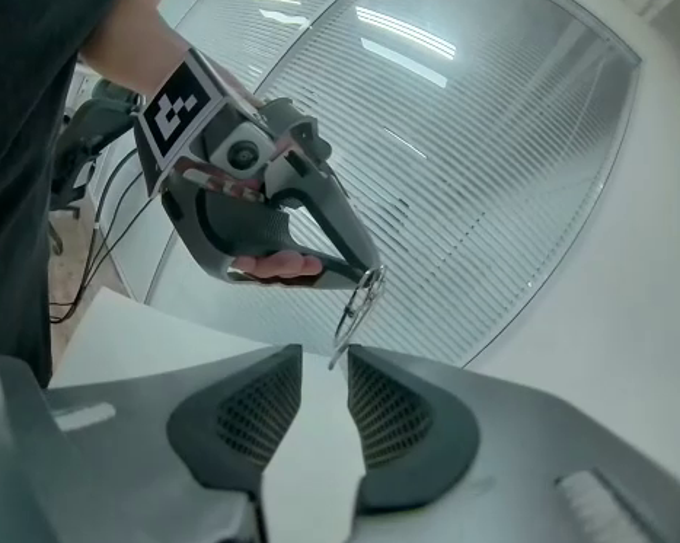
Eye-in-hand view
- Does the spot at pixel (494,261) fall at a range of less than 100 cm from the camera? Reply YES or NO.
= YES
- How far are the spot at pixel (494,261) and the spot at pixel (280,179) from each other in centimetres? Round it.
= 61
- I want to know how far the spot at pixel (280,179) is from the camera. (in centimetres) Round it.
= 14
